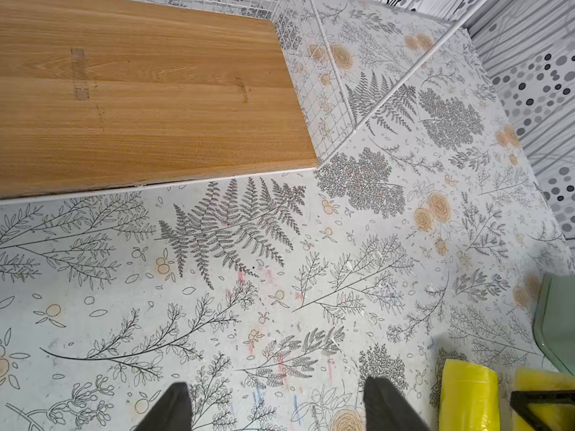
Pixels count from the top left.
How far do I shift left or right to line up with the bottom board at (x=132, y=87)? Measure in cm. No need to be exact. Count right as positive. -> -13
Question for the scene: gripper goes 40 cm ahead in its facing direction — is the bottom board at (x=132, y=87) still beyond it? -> nope
